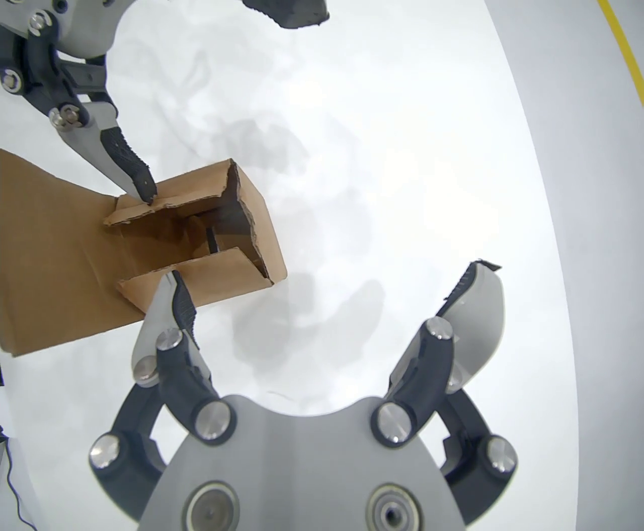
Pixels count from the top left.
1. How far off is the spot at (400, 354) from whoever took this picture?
0.226 meters
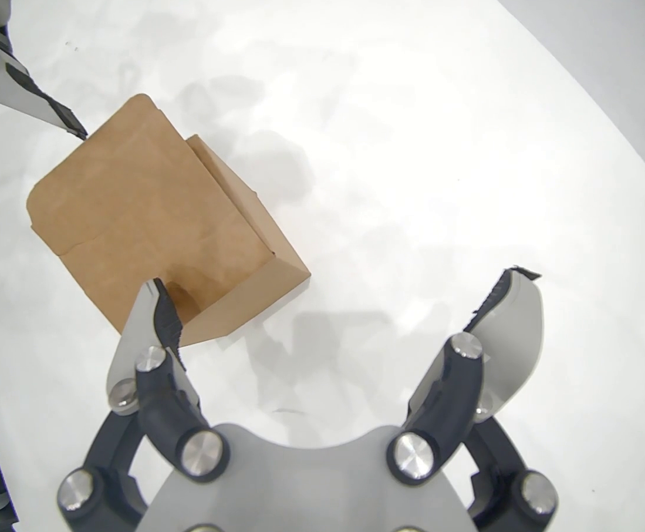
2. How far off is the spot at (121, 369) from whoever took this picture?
0.077 meters
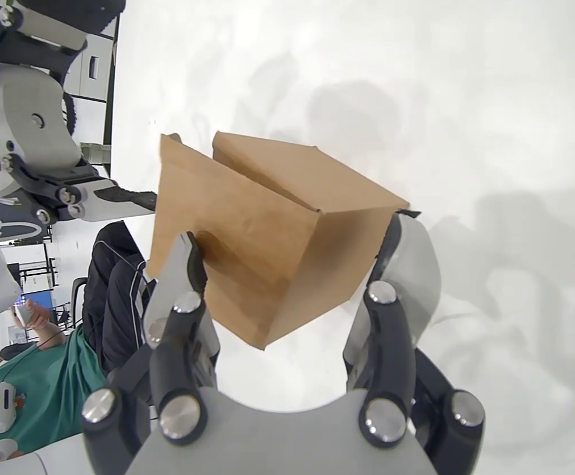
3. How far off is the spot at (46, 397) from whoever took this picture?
0.800 meters
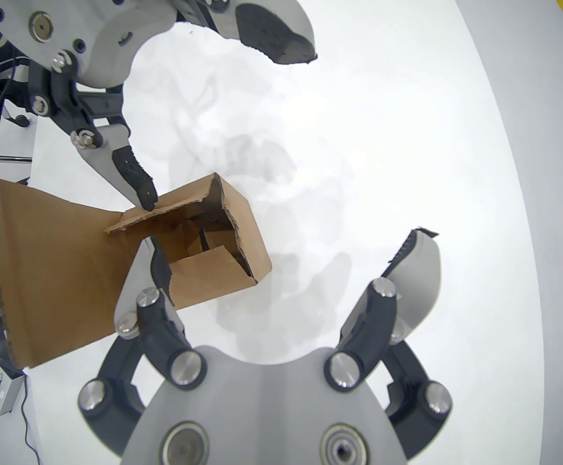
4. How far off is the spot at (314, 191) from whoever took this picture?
0.226 meters
